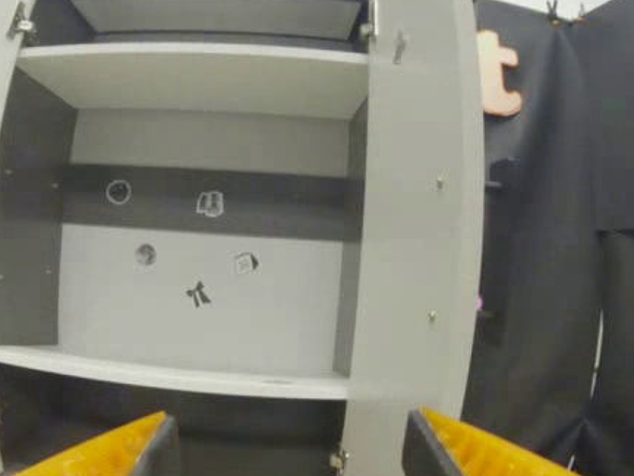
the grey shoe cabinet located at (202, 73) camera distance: 60.9 cm
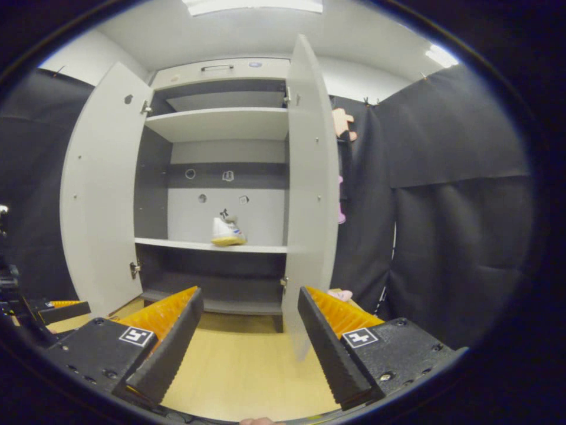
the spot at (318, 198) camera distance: 27.3 cm
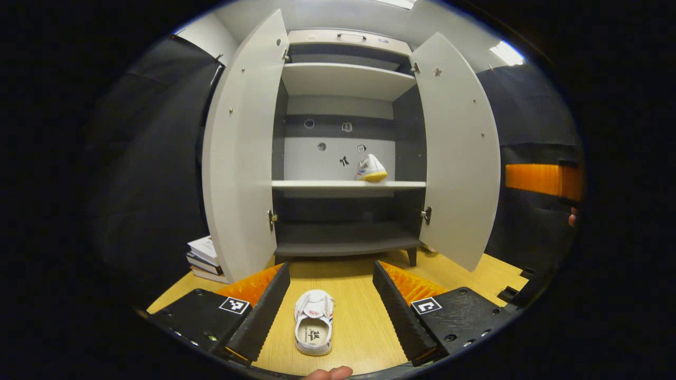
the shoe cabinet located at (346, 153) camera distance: 68.0 cm
